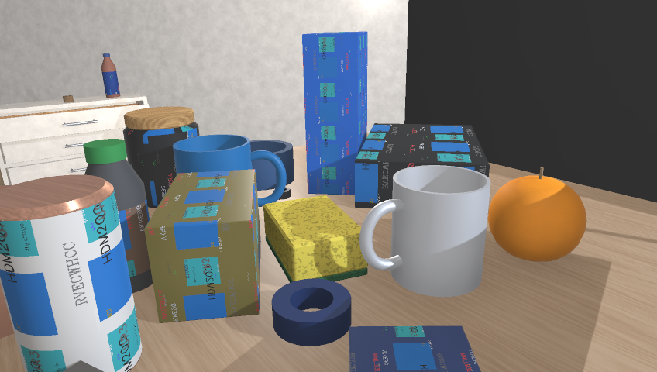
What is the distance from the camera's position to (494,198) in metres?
0.43

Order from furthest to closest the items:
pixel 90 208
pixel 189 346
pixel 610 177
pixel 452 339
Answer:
pixel 610 177
pixel 189 346
pixel 452 339
pixel 90 208

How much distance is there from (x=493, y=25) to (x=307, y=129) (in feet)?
1.44

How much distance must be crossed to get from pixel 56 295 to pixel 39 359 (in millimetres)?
43

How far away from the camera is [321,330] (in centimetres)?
31.7

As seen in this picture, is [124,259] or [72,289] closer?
[72,289]

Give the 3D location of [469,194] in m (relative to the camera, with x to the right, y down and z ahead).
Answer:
(0.105, 0.006, 0.349)

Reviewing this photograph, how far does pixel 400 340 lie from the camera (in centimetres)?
28.2

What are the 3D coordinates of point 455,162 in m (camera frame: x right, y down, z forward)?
(0.142, -0.027, 0.527)

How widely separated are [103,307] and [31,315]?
0.115ft

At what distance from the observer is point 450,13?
0.88 meters

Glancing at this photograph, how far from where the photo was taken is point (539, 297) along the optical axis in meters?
0.37

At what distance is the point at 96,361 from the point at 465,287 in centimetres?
26.6

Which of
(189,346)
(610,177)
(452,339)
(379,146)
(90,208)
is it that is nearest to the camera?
(90,208)

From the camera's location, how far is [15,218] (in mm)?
236

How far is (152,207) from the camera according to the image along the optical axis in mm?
573

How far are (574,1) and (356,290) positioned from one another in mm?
589

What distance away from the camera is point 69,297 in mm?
255

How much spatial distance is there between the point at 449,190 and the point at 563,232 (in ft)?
0.32

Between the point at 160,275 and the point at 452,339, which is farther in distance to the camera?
the point at 160,275

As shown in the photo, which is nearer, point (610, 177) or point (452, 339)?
point (452, 339)

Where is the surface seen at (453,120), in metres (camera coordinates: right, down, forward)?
(0.247, -0.129, 0.923)

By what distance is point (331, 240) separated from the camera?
0.39 meters
